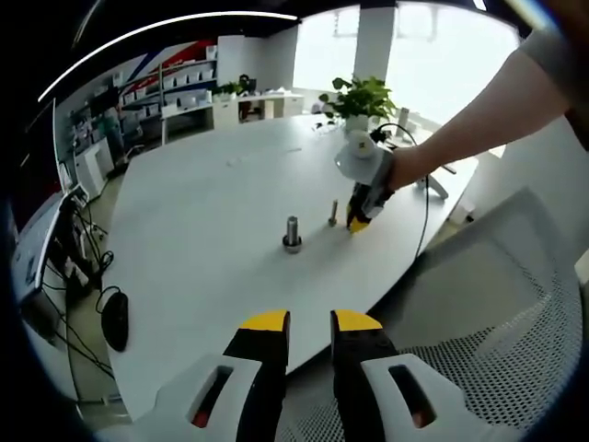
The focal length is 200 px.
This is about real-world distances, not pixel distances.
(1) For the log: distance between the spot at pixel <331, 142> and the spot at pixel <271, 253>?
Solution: 67.8 centimeters
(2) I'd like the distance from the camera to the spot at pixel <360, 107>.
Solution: 84.3 centimeters
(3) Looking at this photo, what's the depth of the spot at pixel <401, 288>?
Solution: 31.1 centimeters
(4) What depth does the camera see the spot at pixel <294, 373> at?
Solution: 20.4 centimeters
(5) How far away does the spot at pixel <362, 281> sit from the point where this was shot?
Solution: 31.1 centimeters
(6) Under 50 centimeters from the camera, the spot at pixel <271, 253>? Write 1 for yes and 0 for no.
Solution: 1
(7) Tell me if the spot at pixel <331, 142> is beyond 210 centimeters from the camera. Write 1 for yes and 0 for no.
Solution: 0
